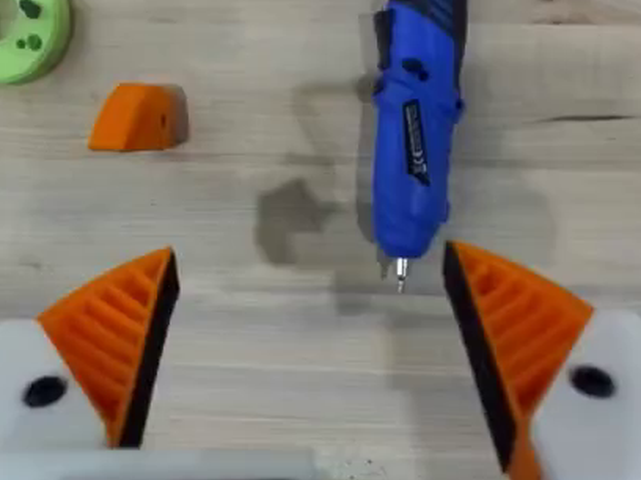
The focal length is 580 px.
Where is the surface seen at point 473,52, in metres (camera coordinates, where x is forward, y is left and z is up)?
(0.367, -0.098, 0.120)

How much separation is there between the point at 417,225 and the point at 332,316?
0.322 ft

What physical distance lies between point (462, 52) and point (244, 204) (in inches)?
6.66

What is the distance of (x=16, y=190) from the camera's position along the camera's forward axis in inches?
15.41

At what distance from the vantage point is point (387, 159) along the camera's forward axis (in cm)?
34.2

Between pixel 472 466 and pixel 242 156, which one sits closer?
pixel 242 156

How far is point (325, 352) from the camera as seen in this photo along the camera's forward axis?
1.341 feet

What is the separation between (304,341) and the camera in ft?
1.34

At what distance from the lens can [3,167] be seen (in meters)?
0.39

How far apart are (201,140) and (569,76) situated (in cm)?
24.2

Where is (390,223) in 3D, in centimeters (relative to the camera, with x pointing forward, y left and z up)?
(34.8, -4.2, 1.0)

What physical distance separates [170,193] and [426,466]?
0.879 ft

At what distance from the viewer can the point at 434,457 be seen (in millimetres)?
422

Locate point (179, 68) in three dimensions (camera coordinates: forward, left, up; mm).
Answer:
(373, 93, 114)

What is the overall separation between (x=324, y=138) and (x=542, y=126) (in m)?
0.14

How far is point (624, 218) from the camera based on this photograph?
38.5 centimetres

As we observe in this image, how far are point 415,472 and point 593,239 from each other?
20.7 cm

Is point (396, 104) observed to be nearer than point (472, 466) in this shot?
Yes

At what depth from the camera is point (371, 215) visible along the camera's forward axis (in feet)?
1.17

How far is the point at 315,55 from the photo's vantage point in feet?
1.21

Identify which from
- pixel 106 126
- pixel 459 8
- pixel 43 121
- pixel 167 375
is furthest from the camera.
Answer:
pixel 167 375

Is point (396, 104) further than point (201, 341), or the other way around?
point (201, 341)

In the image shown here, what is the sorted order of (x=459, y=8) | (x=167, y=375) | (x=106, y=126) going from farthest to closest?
(x=167, y=375) → (x=459, y=8) → (x=106, y=126)
